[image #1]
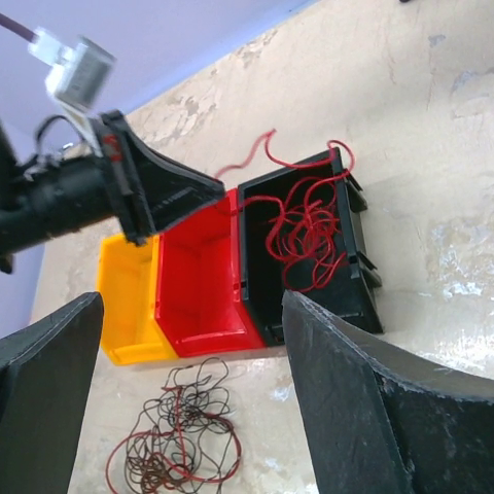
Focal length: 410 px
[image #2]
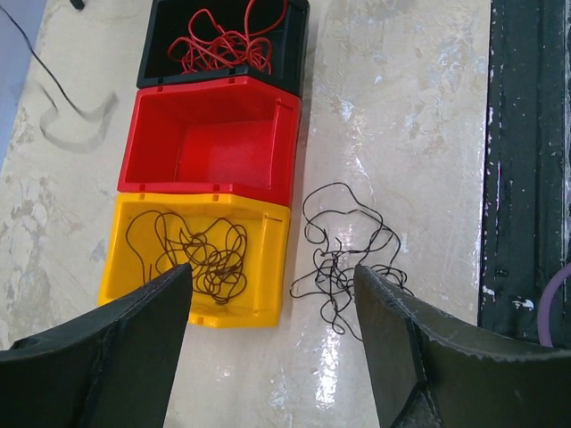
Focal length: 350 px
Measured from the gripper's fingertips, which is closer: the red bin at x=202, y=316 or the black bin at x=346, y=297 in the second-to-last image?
The black bin.
